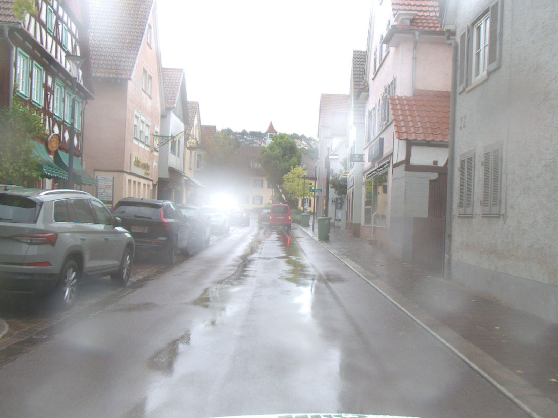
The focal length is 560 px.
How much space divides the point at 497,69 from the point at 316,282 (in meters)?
5.24

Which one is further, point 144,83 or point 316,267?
point 144,83

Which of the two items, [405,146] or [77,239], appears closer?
[77,239]

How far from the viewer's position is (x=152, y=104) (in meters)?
35.0

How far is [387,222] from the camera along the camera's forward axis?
2112 cm

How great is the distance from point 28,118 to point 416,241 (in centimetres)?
1199

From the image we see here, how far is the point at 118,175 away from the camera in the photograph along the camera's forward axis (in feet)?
94.9

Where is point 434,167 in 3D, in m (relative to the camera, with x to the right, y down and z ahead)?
(4.78, -1.21, 17.16)

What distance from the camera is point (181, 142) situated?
1711 inches

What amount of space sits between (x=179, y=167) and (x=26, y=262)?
1420 inches

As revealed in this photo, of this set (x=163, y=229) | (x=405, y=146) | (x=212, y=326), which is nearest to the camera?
(x=212, y=326)

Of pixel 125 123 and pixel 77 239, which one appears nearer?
pixel 77 239

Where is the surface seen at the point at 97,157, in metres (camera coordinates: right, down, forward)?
(-9.25, -2.49, 28.87)

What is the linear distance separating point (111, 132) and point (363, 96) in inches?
516

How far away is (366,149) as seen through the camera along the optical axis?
1157 inches

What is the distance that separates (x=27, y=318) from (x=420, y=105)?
14703 mm

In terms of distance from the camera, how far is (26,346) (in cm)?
725

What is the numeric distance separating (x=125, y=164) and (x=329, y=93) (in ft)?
167

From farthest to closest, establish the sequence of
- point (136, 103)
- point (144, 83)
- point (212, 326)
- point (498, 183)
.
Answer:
point (144, 83) → point (136, 103) → point (498, 183) → point (212, 326)

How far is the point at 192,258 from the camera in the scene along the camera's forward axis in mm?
16816

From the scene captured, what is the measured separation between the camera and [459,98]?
1221cm

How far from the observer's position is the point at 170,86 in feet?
133

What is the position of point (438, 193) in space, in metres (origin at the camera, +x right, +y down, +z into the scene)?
(4.90, -0.45, 17.24)
